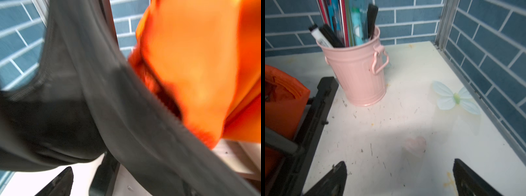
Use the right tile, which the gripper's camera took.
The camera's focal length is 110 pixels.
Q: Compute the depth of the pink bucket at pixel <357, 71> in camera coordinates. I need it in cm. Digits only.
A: 17.4
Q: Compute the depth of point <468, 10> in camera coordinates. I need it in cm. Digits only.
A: 32.1
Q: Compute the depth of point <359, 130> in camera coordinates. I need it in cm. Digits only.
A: 20.0
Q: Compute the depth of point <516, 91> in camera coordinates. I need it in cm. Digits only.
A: 22.8
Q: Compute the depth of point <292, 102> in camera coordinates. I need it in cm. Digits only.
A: 15.2
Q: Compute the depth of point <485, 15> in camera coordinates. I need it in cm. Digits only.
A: 27.7
